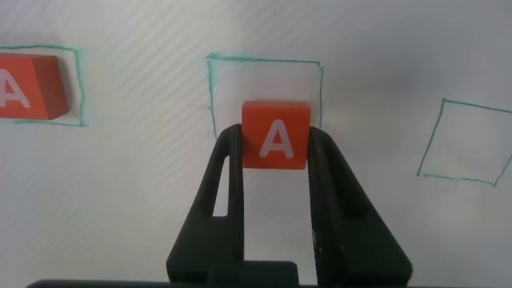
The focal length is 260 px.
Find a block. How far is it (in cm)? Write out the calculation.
Position in the image: (33, 94)
Edges: (34, 54), (34, 118)
Apparent span = 118 - 54 = 64 px
Actual span ~ 3.0 cm
Distance = focal length * actual span / apparent span = 260 * 3.0 / 64 = 12.2 cm
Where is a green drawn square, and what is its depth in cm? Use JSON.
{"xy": [77, 53], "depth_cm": 12.7}
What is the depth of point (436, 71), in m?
0.128
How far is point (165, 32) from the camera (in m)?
0.123
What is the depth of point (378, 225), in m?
0.074
